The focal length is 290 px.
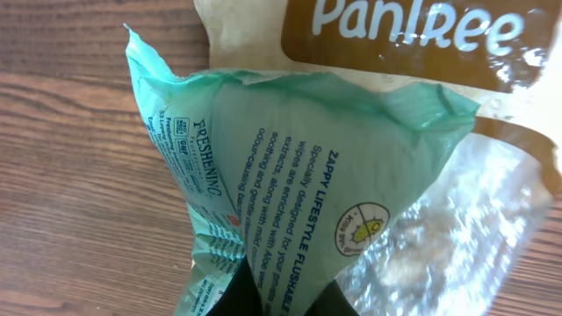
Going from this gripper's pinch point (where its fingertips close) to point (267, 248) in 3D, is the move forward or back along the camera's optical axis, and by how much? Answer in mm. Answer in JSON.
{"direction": "back", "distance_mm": 27}

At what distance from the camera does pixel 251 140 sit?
7.7 cm

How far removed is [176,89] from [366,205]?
0.076 metres

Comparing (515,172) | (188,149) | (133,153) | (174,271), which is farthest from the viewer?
(174,271)

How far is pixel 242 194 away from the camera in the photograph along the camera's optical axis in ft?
0.243

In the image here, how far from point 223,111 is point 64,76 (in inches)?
4.01

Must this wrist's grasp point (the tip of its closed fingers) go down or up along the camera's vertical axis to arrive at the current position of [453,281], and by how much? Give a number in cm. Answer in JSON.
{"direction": "down", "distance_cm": 2.9}

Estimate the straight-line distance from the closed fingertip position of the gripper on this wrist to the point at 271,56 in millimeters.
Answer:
77

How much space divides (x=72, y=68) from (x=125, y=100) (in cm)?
2.8

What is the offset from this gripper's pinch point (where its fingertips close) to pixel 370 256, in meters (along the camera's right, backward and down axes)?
(0.045, -0.046, 0.015)

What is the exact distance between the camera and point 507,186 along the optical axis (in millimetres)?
121

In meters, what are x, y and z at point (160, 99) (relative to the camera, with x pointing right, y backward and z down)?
(-0.044, -0.103, -0.022)

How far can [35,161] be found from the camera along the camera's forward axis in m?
0.157

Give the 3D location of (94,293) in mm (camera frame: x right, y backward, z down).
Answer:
(-130, -195, 93)

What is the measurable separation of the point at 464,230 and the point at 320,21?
11.3 centimetres

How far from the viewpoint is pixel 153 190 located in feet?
0.498

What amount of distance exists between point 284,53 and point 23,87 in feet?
0.431

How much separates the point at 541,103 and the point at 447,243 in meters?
0.071

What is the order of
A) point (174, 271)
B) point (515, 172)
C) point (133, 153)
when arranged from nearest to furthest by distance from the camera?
point (515, 172), point (133, 153), point (174, 271)

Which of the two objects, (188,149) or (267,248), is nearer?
(267,248)

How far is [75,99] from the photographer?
0.137 meters

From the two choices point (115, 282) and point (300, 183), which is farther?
point (115, 282)

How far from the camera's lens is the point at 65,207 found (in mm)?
167

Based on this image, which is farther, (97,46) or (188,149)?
(97,46)

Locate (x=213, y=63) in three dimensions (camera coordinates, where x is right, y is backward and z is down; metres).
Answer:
(-0.029, -0.119, -0.040)

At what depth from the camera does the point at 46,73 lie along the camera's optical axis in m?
0.134

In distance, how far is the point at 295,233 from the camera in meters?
0.068
